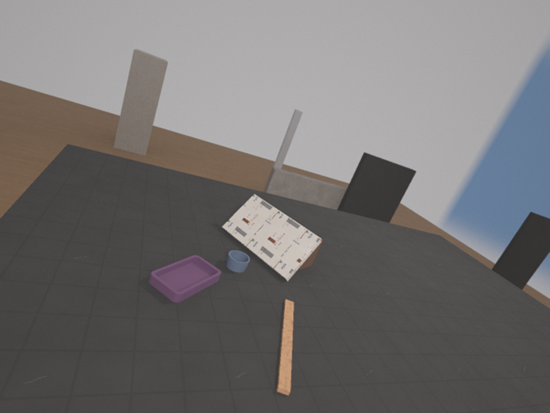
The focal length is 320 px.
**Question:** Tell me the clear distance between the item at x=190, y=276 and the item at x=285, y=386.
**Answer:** 9.6 centimeters.

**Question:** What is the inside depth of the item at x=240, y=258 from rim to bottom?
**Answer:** 1.4 centimeters.

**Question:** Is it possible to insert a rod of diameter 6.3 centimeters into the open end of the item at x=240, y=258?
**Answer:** Nope.

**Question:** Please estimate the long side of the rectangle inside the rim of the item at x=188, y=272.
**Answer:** 7.7 centimeters.

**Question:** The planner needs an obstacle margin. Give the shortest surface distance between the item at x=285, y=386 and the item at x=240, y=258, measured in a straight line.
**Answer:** 7.7 centimeters.

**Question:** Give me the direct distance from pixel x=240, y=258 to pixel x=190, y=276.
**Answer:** 9.9 centimeters.

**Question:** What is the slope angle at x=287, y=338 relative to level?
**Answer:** 0 deg.

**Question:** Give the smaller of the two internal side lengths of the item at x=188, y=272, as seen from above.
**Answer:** 4.2 centimeters.

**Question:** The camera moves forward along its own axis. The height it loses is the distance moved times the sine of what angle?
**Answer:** 18 deg.

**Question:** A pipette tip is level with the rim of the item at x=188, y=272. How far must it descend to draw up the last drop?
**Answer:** 0.8 centimeters.

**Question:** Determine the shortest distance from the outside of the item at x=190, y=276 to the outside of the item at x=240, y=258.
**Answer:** 3.2 centimeters.

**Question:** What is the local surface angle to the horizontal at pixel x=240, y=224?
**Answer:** 50 deg.

